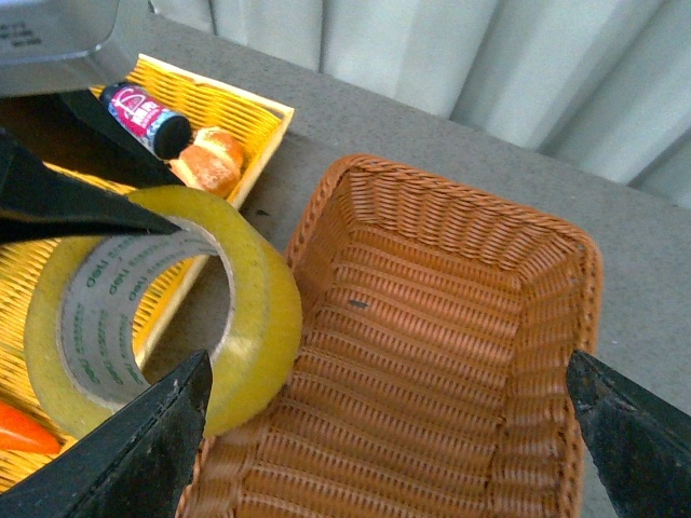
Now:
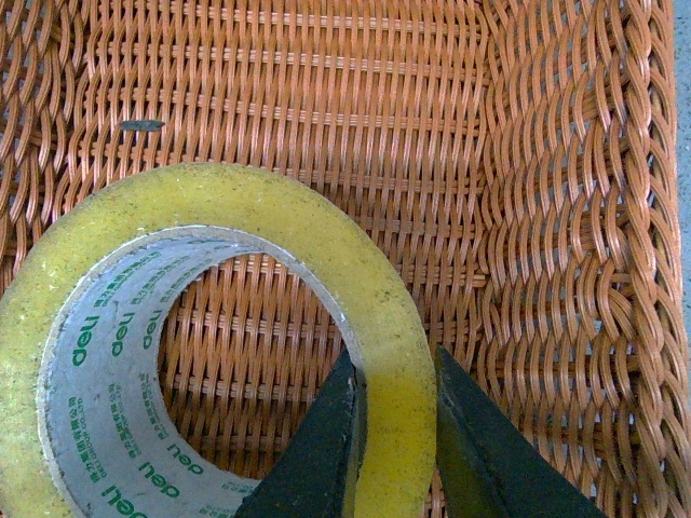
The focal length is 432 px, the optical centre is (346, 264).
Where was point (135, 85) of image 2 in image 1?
[358, 285]
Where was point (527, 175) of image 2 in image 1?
[530, 375]
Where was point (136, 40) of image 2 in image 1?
[362, 263]
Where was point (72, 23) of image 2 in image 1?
[336, 248]
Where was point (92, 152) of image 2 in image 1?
[335, 310]
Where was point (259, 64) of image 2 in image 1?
[416, 290]
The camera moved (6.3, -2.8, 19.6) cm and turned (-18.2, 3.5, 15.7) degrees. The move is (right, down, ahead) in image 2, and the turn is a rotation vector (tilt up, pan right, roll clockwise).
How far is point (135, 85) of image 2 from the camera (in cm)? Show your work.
Match in image 1: (358, 285)
Lens distortion: small
Corrected for the turn = (358, 285) rotated by (18.2, -3.5, -15.7) degrees = (318, 146)
Parallax in x = 318 - 135 = 183 px
Pixels from centre = 318 - 346 = -28 px
Depth = (focal length · move right - pixels from centre · move ahead) / parallax = (432 · 6.3 - (-28) · 19.6) / 183 = (2721.6 - (-548.8)) / 183 = 3270.4 / 183 = 17.9 cm
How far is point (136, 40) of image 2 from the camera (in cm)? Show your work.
Match in image 1: (362, 263)
Lens distortion: small
Corrected for the turn = (362, 263) rotated by (18.2, -3.5, -15.7) degrees = (315, 122)
Parallax in x = 315 - 136 = 179 px
Pixels from centre = 315 - 346 = -31 px
Depth = (focal length · move right - pixels from centre · move ahead) / parallax = (432 · 6.3 - (-31) · 19.6) / 179 = (2721.6 - (-607.6)) / 179 = 3329.2 / 179 = 18.6 cm
